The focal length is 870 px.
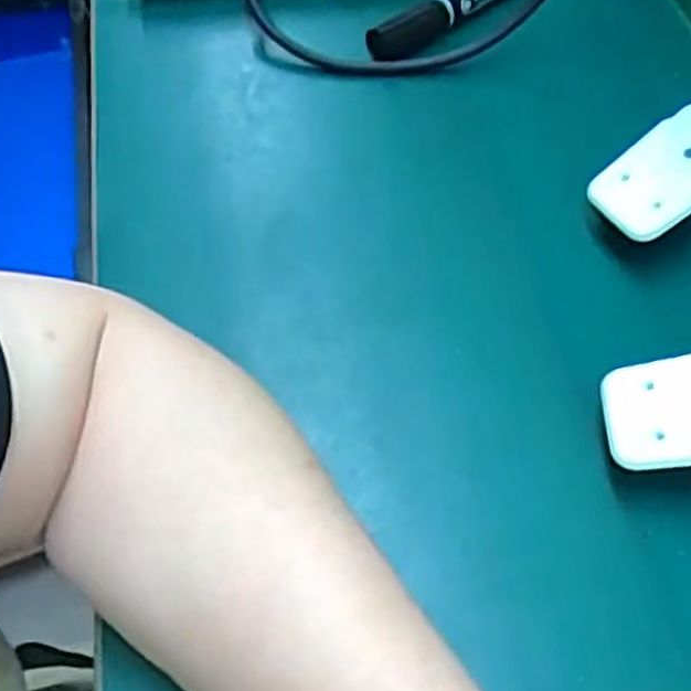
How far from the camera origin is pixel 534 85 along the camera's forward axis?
450 millimetres

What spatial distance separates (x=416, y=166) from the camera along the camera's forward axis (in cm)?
43.2

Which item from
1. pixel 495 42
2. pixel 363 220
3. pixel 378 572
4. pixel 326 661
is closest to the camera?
pixel 326 661

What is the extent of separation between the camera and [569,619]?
31.4 cm

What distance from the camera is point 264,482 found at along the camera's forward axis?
0.25 metres

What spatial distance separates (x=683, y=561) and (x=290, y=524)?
6.09 inches

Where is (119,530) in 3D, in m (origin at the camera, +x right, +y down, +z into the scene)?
(-0.065, 0.053, 0.260)

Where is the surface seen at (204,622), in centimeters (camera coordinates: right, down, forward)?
(-3.8, 7.5, 24.5)

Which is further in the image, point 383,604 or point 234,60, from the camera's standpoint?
point 234,60

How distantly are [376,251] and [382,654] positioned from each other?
0.22m

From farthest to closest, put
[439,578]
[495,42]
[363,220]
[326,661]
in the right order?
[495,42]
[363,220]
[439,578]
[326,661]

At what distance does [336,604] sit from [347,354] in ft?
0.51

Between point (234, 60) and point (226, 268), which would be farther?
point (234, 60)

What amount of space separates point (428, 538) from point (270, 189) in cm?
19.3

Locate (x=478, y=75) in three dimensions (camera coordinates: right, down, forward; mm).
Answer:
(73, -148, 464)

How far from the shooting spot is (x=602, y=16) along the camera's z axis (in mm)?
450

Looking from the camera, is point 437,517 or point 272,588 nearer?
point 272,588

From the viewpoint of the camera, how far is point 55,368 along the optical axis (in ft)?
0.86

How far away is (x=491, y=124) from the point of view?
0.44 metres

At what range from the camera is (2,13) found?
895 mm

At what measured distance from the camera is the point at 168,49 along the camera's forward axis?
503mm

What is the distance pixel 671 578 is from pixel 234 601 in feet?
0.54

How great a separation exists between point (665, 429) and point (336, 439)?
0.409ft
